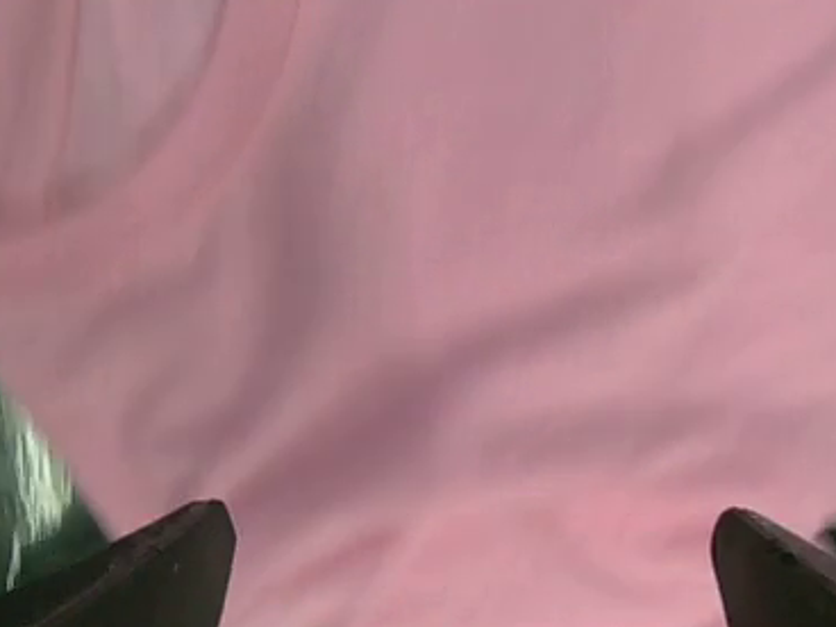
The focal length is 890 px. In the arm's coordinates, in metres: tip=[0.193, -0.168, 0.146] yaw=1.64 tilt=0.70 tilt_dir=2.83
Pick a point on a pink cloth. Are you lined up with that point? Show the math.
Pink cloth: pixel (491, 221)
Where the gripper would land if lowered vertically: (349, 383)
Error right in the picture: about 0.044 m
Error up in the picture: about 0.049 m
Picture right, in the arm's axes = (cos(yaw), sin(yaw)) = (cos(1.64), sin(1.64)) = (-0.069, 0.998)
Picture up, in the arm's axes = (-sin(yaw), cos(yaw)) = (-0.998, -0.069)
Move = error right * picture right + error up * picture up = 0.044 * (-0.069, 0.998) + 0.049 * (-0.998, -0.069) = (-0.052, 0.041) m
New position = tip + move = (0.193, -0.168) + (-0.052, 0.041) = (0.141, -0.127) m
Length of the move = sqrt((-0.052)^2 + 0.041^2) = 0.066 m
Lined up (within 0.02 m)? 0.066 >= 0.02, so no
